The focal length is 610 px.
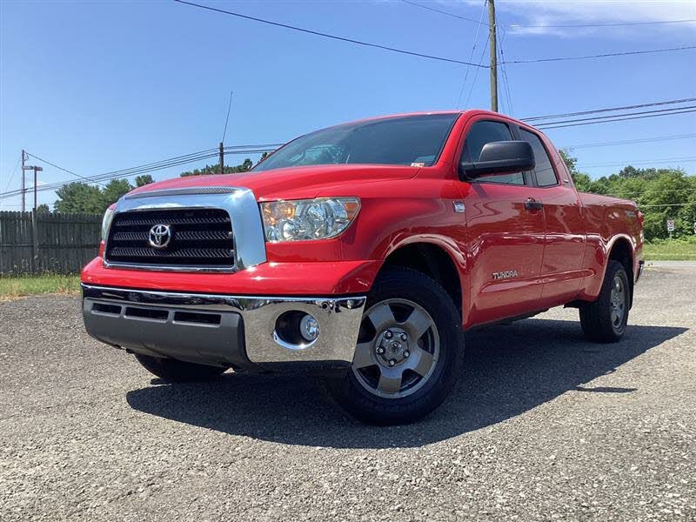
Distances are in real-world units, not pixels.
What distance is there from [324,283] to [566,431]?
4.98 ft

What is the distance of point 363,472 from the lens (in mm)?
2689

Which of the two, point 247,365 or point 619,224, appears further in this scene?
point 619,224

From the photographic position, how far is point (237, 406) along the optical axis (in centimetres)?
378

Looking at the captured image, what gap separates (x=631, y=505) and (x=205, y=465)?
1.80m

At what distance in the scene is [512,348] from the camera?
19.2ft

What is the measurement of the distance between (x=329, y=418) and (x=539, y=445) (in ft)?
3.81

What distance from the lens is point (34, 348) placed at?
18.7 feet

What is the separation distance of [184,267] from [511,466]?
1.88m

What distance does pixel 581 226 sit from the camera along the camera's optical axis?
17.3 feet

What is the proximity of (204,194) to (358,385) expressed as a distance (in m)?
1.28

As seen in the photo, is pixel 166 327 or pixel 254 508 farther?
pixel 166 327

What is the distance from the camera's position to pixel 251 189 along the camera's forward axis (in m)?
3.12

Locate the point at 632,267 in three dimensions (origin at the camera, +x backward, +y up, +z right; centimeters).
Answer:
(-644, -7, 300)

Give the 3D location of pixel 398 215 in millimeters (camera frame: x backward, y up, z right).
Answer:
(-3285, 245, 269)

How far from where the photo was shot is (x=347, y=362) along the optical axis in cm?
301

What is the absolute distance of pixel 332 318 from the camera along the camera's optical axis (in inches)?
116

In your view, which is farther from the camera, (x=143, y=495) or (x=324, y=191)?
(x=324, y=191)

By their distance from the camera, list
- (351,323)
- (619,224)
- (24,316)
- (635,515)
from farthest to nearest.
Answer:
(24,316)
(619,224)
(351,323)
(635,515)

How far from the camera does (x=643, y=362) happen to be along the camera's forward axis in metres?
5.05

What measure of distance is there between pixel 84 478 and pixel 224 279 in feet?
3.53

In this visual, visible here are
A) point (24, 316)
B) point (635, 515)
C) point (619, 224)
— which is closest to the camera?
point (635, 515)

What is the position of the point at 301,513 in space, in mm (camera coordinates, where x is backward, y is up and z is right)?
(-2316, -957, -176)
